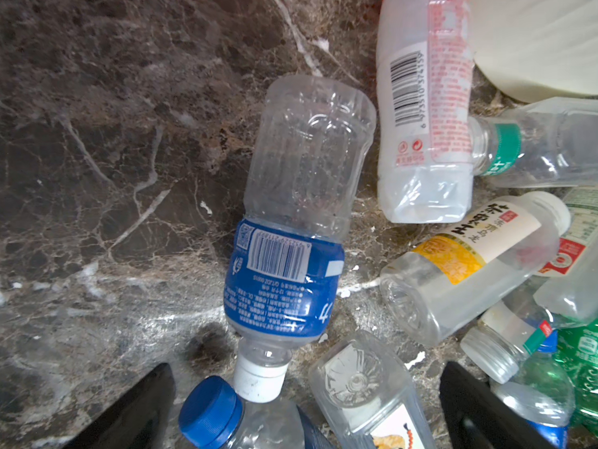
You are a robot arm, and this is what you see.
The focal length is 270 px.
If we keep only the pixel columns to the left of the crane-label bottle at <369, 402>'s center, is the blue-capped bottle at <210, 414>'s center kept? yes
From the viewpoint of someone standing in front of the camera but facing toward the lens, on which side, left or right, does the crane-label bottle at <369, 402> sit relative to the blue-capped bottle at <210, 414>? left
